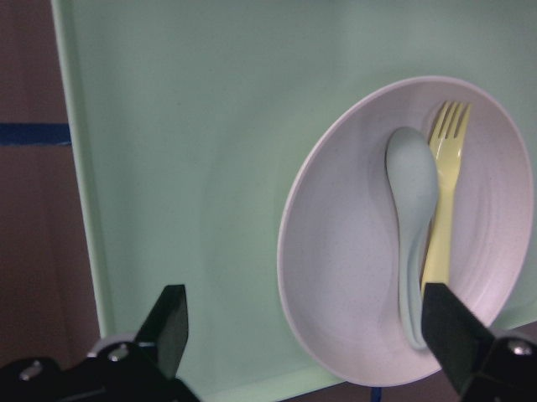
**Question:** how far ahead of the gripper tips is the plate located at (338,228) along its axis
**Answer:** 3.4 inches

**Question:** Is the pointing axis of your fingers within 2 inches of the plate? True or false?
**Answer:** true

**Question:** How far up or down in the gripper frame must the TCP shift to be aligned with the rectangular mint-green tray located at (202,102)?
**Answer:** up 3.1 inches

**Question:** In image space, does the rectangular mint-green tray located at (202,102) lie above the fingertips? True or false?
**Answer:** true

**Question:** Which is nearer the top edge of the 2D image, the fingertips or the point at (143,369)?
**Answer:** the fingertips

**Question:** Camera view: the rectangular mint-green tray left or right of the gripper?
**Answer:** left

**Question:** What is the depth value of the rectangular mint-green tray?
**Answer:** 7.9 inches

